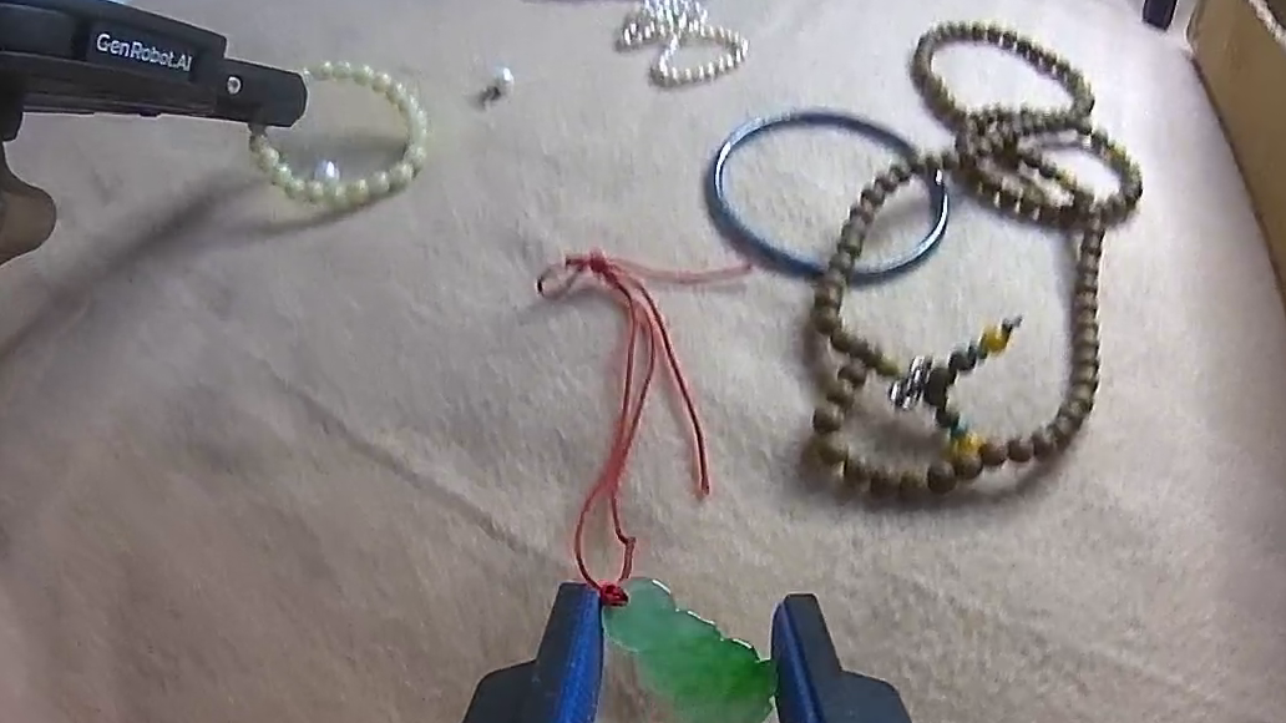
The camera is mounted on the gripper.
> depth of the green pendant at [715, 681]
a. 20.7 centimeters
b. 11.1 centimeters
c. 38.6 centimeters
b
